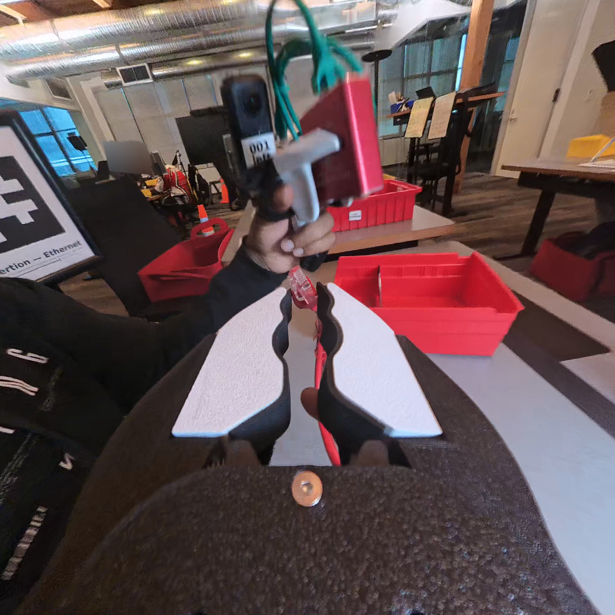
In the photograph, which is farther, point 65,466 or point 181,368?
point 65,466

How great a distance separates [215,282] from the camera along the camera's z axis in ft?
1.060

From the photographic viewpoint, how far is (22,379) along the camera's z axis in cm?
26.7

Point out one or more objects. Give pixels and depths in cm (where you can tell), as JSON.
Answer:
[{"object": "red ethernet cord", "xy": [321, 373]}, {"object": "red plastic bin", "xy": [429, 319], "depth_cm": 39.5}, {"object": "grey bench", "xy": [519, 416], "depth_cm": 33.7}]

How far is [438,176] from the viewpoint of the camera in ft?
10.582

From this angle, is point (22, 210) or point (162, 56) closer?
point (22, 210)

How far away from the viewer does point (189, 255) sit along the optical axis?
3.883ft

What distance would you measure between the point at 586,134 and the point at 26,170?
5971 mm

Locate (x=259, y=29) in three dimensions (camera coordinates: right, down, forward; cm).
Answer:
(-82.5, -476.2, 441.6)

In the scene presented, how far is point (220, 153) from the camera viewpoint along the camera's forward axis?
4.900 meters

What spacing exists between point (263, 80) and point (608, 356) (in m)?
0.602

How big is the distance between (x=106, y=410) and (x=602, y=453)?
58.3 centimetres

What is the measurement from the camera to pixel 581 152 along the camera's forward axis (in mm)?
1674

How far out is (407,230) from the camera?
0.824 meters

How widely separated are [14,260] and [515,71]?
656.0 centimetres

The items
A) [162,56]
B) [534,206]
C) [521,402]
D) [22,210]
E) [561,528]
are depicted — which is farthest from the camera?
[162,56]

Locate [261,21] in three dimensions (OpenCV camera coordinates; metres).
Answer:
(-0.757, -4.705, 4.251)

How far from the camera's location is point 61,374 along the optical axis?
298 mm
